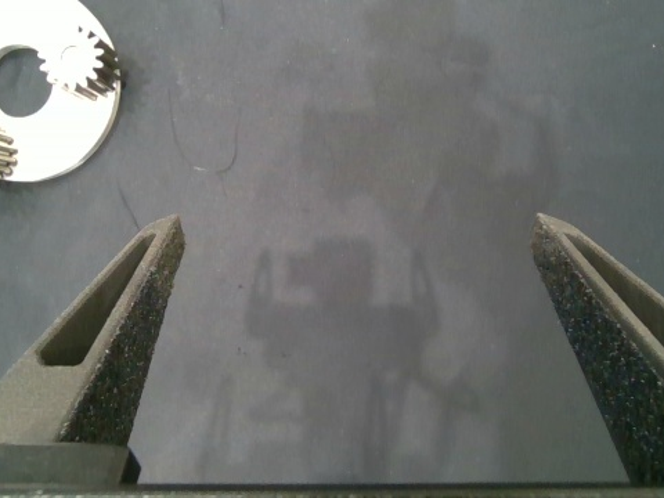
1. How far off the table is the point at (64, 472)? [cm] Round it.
26 centimetres
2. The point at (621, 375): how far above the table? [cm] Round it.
23 centimetres
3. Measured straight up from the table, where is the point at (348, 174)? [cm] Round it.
0 centimetres
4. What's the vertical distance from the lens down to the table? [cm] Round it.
31 centimetres
